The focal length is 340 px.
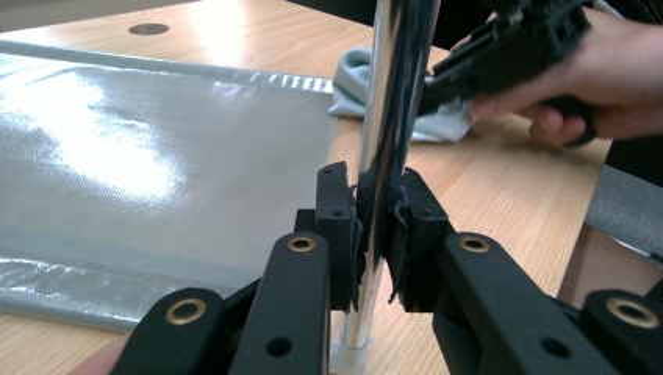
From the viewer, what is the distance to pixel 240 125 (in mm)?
279

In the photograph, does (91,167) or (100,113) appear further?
(100,113)

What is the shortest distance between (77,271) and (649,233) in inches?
60.58

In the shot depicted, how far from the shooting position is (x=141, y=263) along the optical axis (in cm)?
17.5

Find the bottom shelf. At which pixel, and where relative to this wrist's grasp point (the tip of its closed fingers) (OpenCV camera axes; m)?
(157, 157), offset (-0.134, -0.024, 0.129)

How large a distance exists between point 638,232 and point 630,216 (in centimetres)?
7.3

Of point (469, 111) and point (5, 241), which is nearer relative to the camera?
point (5, 241)

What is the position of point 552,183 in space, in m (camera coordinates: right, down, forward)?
(0.163, -0.003, 0.248)

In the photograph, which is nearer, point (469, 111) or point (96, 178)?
point (96, 178)

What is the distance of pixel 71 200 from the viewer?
20.4 cm

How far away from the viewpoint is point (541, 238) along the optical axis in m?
0.206

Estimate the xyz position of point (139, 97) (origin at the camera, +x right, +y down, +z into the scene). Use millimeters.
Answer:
(-172, -81, 304)

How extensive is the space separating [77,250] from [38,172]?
0.084 metres

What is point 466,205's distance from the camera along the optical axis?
225 mm

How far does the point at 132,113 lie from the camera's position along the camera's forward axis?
283mm

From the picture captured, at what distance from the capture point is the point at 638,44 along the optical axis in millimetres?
206

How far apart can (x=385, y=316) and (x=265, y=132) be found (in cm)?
17.4

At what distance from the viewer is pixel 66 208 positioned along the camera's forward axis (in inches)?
7.86
